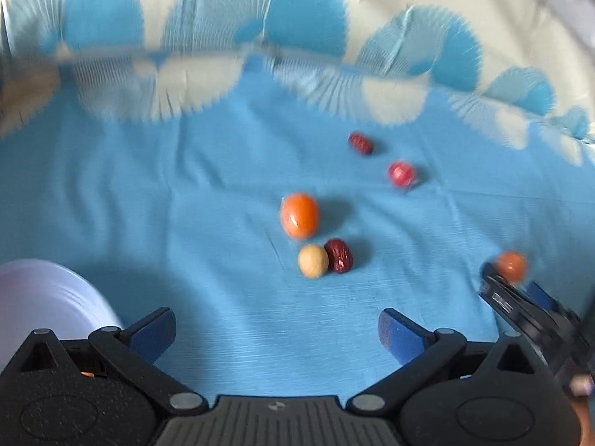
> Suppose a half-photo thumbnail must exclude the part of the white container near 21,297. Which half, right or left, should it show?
Right
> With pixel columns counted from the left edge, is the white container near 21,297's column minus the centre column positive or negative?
Negative
